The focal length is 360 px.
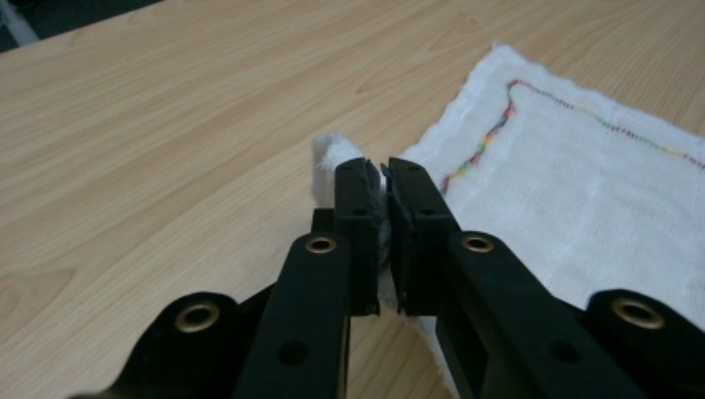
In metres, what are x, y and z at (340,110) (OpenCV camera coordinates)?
(-0.008, -0.054, 0.218)

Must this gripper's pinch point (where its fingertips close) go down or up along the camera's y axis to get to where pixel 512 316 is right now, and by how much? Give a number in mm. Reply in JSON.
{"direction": "down", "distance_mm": 17}

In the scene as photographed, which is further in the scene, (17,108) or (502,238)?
(17,108)

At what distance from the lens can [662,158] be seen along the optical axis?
21.0 cm

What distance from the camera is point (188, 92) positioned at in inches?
8.63

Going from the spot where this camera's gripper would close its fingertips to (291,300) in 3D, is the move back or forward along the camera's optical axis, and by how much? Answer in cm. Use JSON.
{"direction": "back", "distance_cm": 5.0}

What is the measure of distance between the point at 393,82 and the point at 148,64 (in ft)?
0.526

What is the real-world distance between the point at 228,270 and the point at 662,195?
0.225 metres

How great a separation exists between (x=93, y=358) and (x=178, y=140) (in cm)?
11.1

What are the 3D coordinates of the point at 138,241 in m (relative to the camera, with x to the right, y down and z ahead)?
(-0.094, 0.018, 0.158)

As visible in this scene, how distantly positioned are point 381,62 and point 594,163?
147 millimetres

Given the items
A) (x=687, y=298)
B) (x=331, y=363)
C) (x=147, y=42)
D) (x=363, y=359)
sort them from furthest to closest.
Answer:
1. (x=147, y=42)
2. (x=687, y=298)
3. (x=363, y=359)
4. (x=331, y=363)

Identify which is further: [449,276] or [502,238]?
[502,238]

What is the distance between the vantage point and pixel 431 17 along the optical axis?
0.961 feet

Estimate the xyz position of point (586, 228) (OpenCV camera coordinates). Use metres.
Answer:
(0.115, 0.014, 0.177)

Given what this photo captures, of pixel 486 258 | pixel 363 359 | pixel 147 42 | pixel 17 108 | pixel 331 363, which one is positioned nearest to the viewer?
pixel 331 363

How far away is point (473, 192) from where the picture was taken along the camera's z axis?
0.612ft

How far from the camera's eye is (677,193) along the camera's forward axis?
0.635 ft

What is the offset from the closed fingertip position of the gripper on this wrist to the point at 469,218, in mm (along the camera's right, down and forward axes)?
(47, 7, 65)

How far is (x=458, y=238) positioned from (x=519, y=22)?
0.292 m

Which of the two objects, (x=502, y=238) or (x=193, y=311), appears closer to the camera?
(x=193, y=311)

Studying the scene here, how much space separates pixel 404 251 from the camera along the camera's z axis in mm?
86

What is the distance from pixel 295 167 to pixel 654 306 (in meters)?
0.156

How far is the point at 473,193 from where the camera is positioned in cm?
18.5

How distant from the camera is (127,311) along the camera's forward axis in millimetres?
140

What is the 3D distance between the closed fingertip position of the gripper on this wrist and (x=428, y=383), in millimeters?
70

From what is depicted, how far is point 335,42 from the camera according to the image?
0.262 meters
